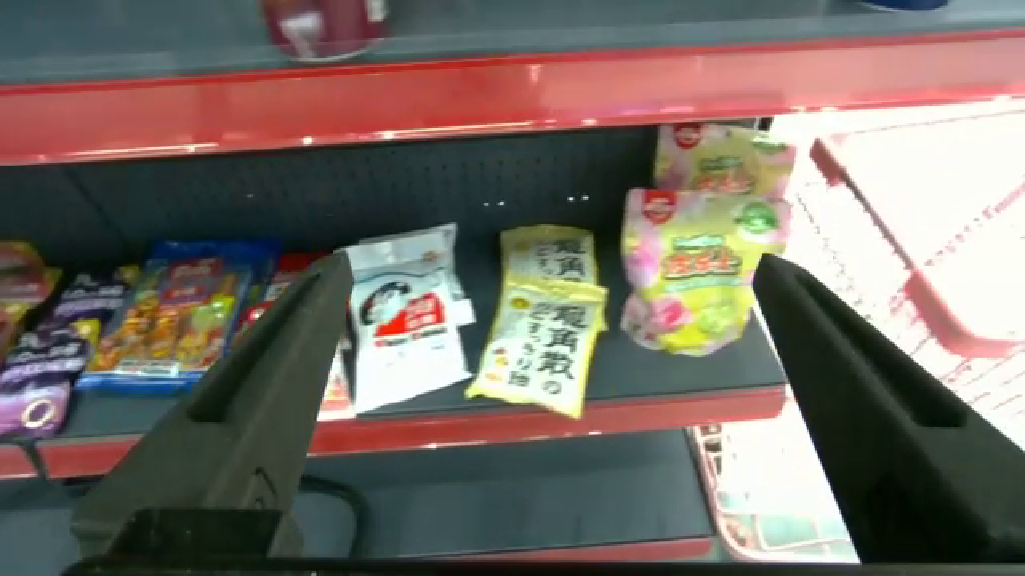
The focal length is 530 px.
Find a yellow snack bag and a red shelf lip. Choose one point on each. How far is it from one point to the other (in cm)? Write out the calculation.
Yellow snack bag: at (550, 319), depth ≈ 65.0 cm
Red shelf lip: at (375, 103), depth ≈ 28.5 cm
Offset in the image plane ≈ 18.6 cm
Depth offset = 65.0 − 28.5 = 36.5 cm
Straight-line distance = √(offset in the image plane² + depth offset²) = √(18.6² + 36.5²) = 41.0 cm
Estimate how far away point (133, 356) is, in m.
0.620
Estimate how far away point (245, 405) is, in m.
0.079
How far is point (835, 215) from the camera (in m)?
0.572
